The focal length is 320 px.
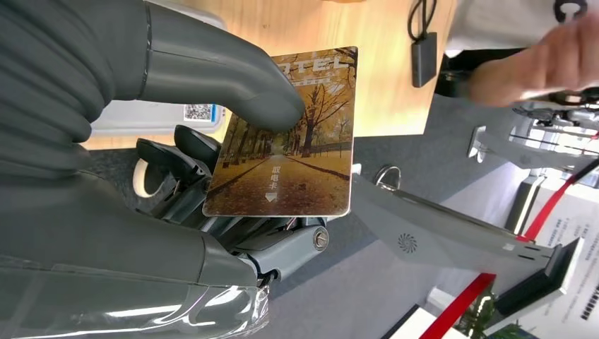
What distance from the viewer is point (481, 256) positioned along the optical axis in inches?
47.75

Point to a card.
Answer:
(286, 137)

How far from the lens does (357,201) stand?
163.0 cm

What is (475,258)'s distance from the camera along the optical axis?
1.23 metres
